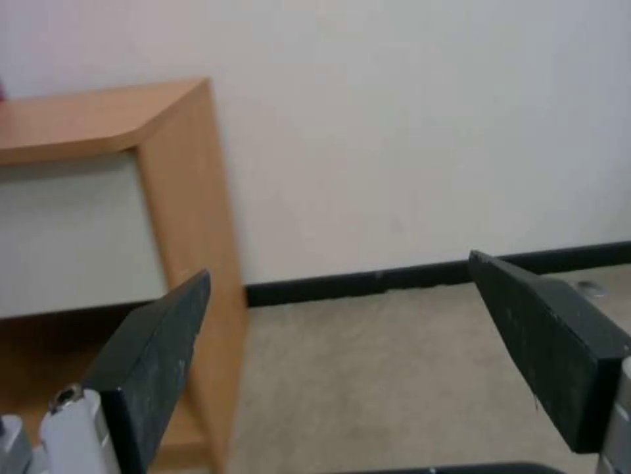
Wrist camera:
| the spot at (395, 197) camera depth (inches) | 33.1 |
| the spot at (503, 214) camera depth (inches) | 35.1 |
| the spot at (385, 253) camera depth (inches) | 35.6 |
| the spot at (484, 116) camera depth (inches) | 30.8 |
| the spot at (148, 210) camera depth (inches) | 15.5 |
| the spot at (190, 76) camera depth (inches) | 27.0 |
